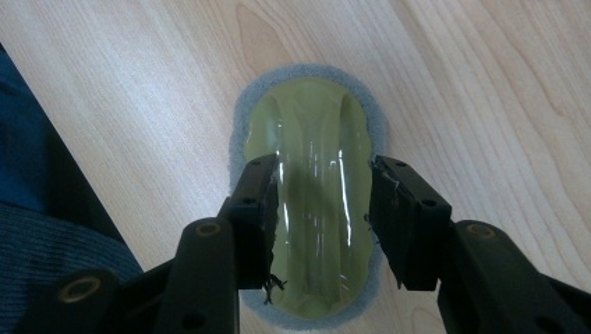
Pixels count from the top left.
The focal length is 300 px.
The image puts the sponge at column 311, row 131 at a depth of 12.8 cm.
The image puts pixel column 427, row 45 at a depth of 17.2 cm.
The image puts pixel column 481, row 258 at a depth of 6.0 cm.
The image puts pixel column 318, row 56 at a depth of 17.1 cm.
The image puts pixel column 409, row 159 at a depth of 17.5 cm.
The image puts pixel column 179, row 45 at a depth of 17.0 cm.
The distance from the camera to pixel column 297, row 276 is 13.4 cm.
